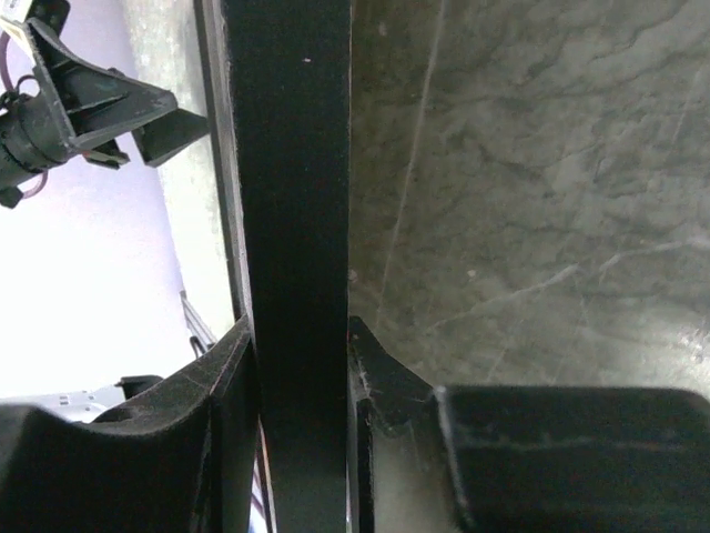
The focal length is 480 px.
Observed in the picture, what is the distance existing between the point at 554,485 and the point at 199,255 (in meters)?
0.653

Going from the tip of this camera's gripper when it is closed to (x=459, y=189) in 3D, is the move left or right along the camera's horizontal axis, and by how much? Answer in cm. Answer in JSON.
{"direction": "right", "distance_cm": 5.5}

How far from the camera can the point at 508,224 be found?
0.564 ft

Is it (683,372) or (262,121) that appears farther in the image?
(683,372)

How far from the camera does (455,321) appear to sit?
0.691 ft

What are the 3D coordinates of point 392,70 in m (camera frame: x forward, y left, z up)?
(0.204, -0.015, 0.083)

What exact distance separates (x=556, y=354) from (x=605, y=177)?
6.3 centimetres

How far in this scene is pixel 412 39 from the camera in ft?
0.622

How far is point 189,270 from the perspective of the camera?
2.426 ft

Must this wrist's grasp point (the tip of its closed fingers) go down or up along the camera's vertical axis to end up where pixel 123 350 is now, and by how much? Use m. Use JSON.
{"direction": "down", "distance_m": 0.134}

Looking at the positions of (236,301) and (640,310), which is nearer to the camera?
(640,310)

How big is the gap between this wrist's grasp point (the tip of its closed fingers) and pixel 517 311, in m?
0.080

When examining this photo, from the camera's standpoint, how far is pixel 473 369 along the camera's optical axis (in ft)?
0.684

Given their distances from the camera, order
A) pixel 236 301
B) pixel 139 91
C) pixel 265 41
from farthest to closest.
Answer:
pixel 236 301, pixel 139 91, pixel 265 41

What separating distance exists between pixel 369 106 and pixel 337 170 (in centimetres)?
14.6

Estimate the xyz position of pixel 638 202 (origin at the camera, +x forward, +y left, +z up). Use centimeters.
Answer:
(13.2, -7.5, 1.7)

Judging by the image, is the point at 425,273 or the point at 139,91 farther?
the point at 139,91

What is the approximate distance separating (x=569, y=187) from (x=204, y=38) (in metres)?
0.363

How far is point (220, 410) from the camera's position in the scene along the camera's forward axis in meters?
0.078

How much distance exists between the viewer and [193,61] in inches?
17.55

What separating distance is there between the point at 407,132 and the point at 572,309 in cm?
9.8

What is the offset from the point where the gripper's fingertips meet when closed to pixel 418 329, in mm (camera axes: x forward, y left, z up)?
(87, -46, -12)

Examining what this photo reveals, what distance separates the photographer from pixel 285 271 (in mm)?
97

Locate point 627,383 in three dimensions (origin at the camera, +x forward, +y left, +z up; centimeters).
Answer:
(14.8, -8.1, -3.5)

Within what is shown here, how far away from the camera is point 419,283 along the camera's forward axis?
0.226 m

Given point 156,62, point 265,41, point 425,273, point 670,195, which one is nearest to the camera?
point 265,41

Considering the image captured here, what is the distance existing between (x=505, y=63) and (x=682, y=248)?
76 mm
